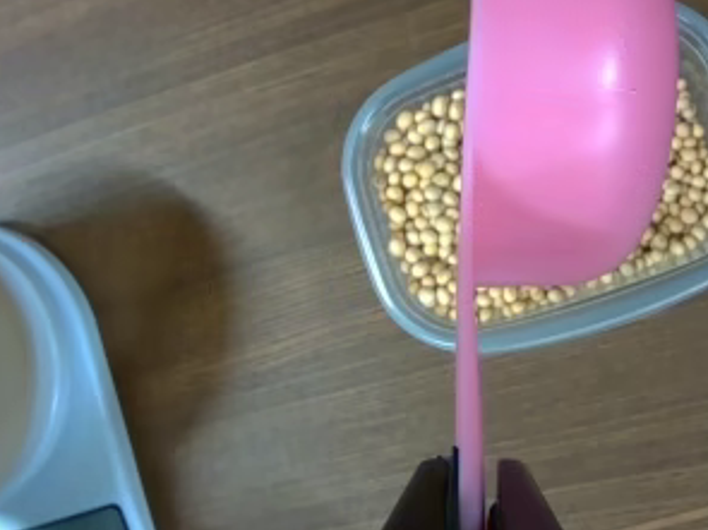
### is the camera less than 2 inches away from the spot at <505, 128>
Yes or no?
No

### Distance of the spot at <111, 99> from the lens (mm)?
428 millimetres

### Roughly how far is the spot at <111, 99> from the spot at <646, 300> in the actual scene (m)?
0.295 metres

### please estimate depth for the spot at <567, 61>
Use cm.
9.7 centimetres

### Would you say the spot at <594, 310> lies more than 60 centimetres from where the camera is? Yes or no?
No

